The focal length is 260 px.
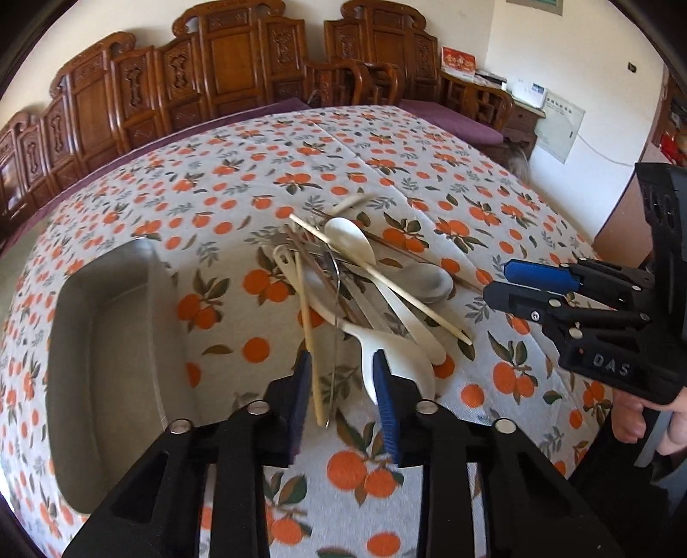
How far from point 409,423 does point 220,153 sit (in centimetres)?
48.8

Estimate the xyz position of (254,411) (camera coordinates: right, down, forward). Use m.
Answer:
(-0.029, 0.038, 0.076)

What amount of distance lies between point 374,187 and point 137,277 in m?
0.294

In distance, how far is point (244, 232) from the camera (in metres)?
0.259

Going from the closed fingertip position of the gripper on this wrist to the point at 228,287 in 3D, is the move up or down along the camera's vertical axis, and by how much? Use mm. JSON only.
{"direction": "up", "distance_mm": 39}

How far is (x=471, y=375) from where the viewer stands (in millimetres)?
177

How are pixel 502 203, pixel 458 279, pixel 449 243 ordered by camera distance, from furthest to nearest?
pixel 502 203 > pixel 449 243 > pixel 458 279

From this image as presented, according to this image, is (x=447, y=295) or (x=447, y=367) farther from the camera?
(x=447, y=295)

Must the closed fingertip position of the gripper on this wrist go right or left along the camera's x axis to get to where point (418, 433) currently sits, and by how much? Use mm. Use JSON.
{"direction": "right", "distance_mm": 23}

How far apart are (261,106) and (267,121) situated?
0.686m

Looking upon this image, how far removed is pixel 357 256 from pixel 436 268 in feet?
0.231

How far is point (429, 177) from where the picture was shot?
0.351 meters

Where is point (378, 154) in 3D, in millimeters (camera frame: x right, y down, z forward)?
(57, -225, 388)

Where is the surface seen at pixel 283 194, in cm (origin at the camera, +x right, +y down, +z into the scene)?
(-7.3, -11.9, 30.2)

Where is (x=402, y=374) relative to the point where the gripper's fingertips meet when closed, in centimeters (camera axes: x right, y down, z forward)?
(3.6, 1.5, 2.1)

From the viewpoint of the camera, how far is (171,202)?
0.972 feet

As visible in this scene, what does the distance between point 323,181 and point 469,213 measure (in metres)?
0.194

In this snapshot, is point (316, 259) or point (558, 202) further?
point (558, 202)

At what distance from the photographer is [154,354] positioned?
120 mm

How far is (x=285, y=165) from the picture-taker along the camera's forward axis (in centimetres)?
35.1

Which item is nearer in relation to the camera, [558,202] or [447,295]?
[447,295]

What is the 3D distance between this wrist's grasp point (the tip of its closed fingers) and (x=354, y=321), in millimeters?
72

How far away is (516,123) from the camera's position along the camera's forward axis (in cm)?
106.2

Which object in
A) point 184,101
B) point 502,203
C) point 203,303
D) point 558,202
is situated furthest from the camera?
point 558,202

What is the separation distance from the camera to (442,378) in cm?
17.6

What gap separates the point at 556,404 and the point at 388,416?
194 mm

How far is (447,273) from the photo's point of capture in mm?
218
